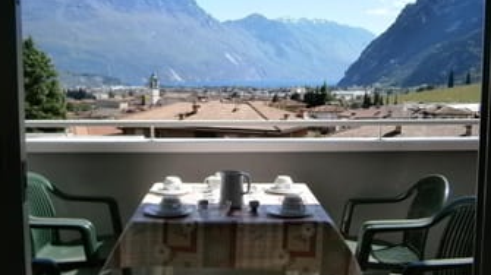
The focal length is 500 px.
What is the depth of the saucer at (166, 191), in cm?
247.0
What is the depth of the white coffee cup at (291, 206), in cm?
208.3
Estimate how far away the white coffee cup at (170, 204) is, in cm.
208.6
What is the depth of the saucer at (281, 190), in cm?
252.3
